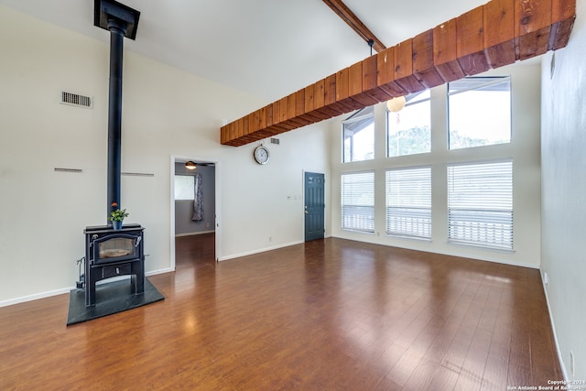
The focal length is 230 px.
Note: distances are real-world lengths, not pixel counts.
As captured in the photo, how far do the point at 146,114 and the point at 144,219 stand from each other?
5.96 feet

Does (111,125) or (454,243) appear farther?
(454,243)

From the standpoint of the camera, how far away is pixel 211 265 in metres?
4.62

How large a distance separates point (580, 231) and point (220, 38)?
459 cm

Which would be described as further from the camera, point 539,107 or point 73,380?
point 539,107

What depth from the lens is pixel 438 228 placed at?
5.34m

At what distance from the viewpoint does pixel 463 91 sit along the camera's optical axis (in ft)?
16.5

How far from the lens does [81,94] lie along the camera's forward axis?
3.40 meters

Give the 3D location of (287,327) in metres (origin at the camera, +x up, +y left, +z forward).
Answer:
(-1.40, 0.06, 2.44)

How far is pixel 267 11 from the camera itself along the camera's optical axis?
10.7ft

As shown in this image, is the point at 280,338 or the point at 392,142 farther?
the point at 392,142

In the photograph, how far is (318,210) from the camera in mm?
7082

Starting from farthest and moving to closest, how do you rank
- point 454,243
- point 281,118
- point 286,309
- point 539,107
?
point 454,243 → point 539,107 → point 281,118 → point 286,309

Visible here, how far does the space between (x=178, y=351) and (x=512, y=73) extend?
6.89 metres

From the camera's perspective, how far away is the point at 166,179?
4168mm

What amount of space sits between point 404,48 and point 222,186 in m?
3.95

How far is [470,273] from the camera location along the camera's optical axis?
13.1 feet

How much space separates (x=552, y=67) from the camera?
2.32 meters

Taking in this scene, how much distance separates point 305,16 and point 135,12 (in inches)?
91.2

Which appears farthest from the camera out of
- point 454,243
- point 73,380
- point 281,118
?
point 454,243

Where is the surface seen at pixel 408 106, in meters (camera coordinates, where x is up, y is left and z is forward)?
(2.26, -2.95, 5.87)

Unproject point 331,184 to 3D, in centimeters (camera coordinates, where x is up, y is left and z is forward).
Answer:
(36, -127, 752)

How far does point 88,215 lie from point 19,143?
119cm
